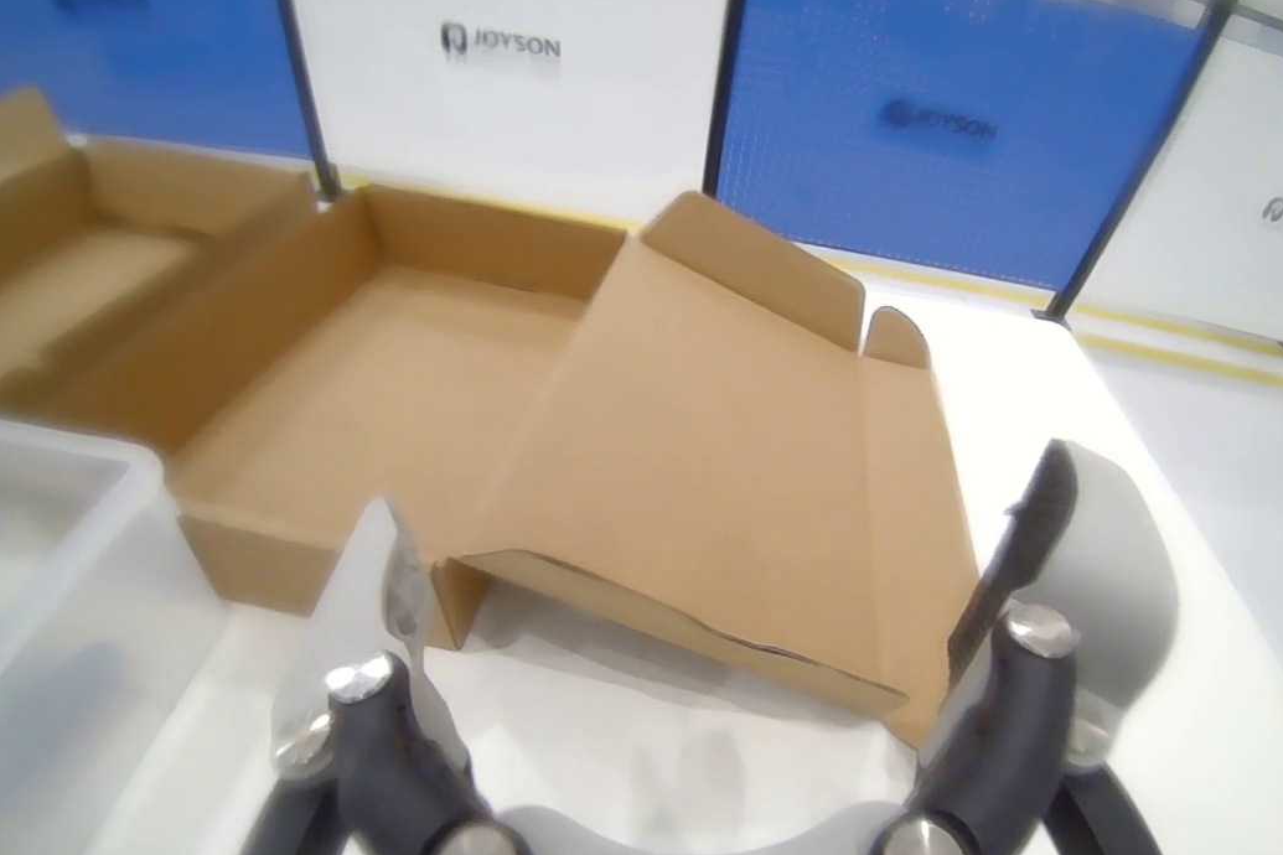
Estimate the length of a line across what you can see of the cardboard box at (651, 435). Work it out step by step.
Real size ≈ 48.8 cm
Edge pixels: (144, 329), (960, 500)
Apparent size = √((960 - 144)² + (500 - 329)²) = 834 px
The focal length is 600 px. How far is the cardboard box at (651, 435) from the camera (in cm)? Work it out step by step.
Distance = focal length · real size / apparent size = 600 · 48.8 / 834 = 35.1 cm
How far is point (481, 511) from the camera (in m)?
0.253
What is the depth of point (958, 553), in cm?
36.2
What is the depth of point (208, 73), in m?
2.083
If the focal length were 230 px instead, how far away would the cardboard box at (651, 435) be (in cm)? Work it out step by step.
Distance = focal length · real size / apparent size = 230 · 48.8 / 834 = 13.5 cm
